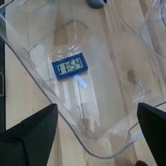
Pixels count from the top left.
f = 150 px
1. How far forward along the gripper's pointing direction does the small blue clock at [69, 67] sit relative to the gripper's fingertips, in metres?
0.183 m
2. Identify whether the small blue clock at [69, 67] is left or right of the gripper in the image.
Left
